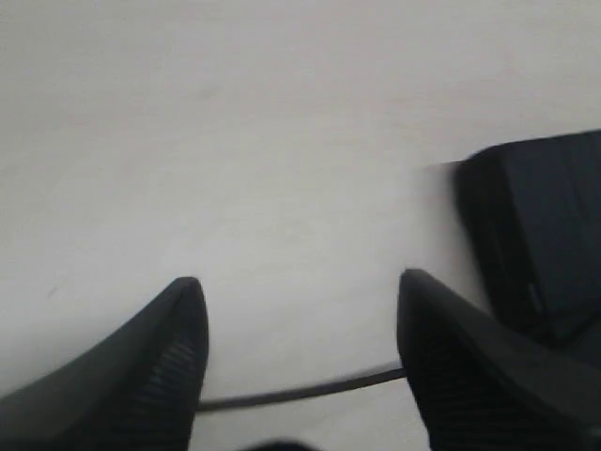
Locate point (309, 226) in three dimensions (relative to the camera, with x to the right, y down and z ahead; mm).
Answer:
(8, 18, 365)

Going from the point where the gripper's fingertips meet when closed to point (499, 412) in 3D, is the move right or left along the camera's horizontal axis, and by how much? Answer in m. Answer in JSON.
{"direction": "right", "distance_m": 0.026}

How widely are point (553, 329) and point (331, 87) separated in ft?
0.875

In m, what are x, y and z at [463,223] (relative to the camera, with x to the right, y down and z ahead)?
(0.155, 0.017, 0.436)

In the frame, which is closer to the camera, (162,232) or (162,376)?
(162,376)

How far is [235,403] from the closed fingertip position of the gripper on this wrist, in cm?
21.3

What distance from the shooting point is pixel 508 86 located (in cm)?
52.3

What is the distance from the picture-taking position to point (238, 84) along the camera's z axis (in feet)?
1.220

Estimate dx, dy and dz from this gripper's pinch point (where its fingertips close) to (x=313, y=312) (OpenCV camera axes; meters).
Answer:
(0.009, 0.049, 0.226)

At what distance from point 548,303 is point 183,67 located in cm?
33.9

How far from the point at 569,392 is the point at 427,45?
0.475 metres

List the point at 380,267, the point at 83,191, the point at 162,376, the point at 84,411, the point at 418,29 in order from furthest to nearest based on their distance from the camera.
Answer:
the point at 418,29 → the point at 380,267 → the point at 83,191 → the point at 162,376 → the point at 84,411

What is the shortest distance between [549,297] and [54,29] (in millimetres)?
416

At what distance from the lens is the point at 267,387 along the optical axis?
1.037 ft

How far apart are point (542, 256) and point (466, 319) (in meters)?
0.339

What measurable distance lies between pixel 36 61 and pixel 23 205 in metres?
0.098

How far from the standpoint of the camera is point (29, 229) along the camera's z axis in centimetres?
28.2

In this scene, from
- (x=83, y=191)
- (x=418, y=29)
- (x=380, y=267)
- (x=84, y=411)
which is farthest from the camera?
(x=418, y=29)

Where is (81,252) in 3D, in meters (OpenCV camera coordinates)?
(-0.136, 0.030, 0.290)

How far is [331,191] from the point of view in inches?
15.10

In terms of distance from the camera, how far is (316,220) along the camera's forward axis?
37.0cm

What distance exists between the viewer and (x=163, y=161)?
0.328 meters

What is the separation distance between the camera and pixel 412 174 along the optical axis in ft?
1.402

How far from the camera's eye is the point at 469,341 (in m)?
0.079

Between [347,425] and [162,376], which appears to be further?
[347,425]

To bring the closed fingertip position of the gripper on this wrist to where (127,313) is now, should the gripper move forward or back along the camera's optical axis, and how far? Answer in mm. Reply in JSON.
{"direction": "forward", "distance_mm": 172}
